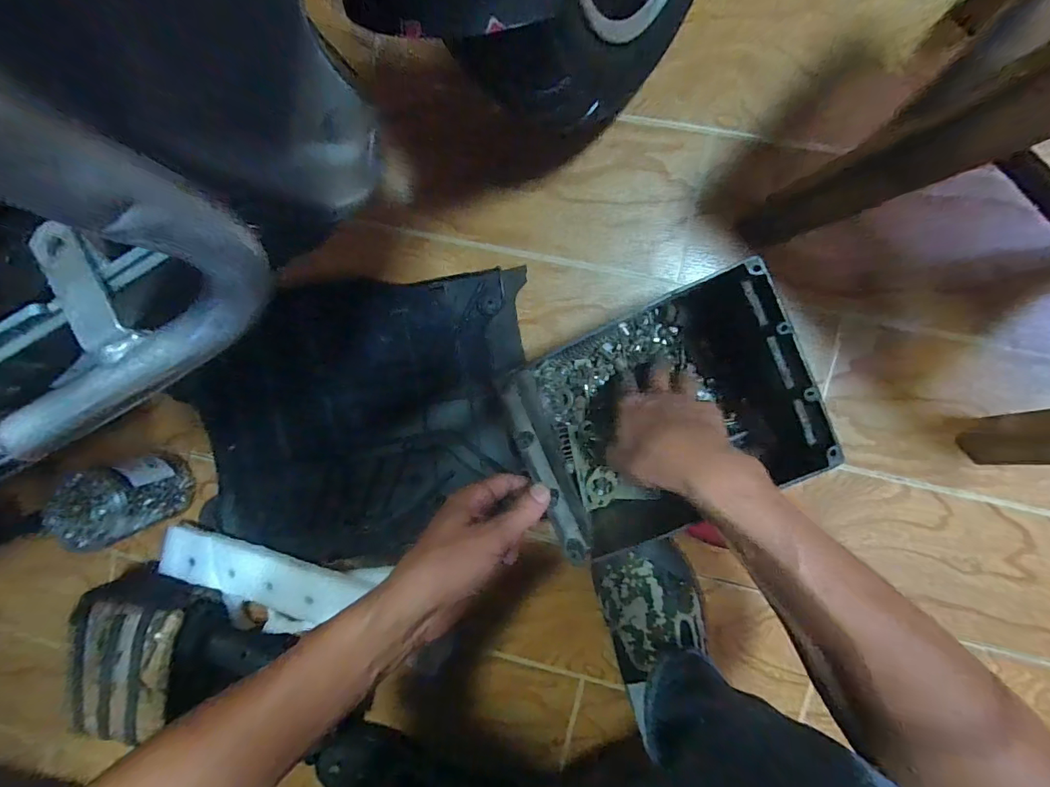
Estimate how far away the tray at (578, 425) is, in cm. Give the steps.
Endpoints: (528, 474), (805, 359)
Physical size ≈ 26.5 cm
Apparent size = sqrt((805 - 528)^2 + (474 - 359)^2) = 300 px
Focal length ≈ 460 px
Depth = focal length * physical size / apparent size = 460 * 26.5 / 300 = 40.6 cm
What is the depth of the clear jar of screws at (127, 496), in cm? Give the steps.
Endpoints: (43, 530), (188, 465)
Physical size ≈ 17.6 cm
Apparent size = sqrt((188 - 43)^2 + (530 - 465)^2) = 159 px
Depth = focal length * physical size / apparent size = 460 * 17.6 / 159 = 50.9 cm
